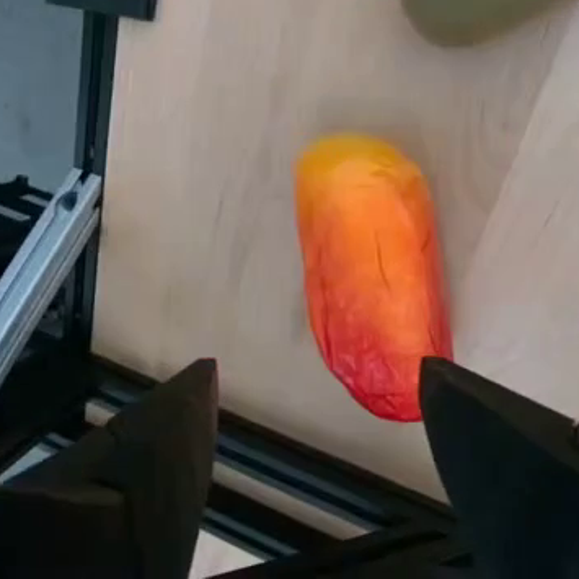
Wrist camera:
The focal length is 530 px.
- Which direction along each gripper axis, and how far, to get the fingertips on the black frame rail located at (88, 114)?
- Left: 101 millimetres, up: 44 millimetres, forward: 183 millimetres.
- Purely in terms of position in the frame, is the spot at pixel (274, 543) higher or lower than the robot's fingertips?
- Lower.
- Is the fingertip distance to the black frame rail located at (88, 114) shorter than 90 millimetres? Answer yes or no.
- No.
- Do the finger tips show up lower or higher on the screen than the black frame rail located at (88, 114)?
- Lower.
